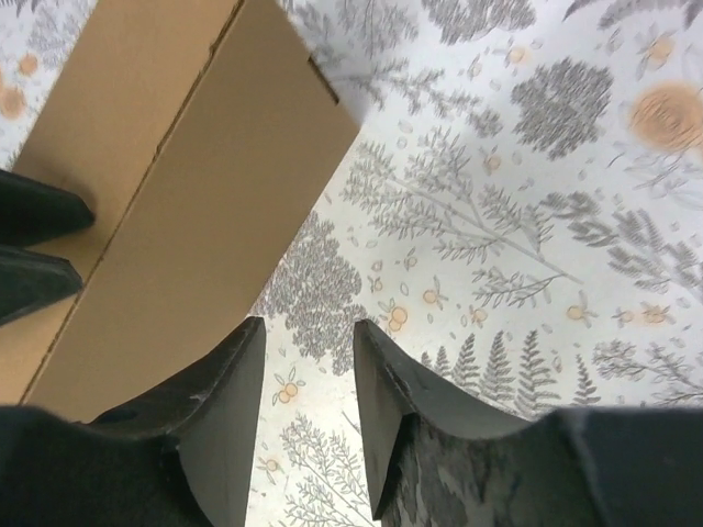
(1) How far forward is the box at column 194, row 131, measured from the fingertips along where the gripper points, in inches? Leave out the unit.
Solution: 3.0
(2) The box at column 194, row 131, left or right of the fingertips, and how much, in inches?
Solution: 1.7 to the left
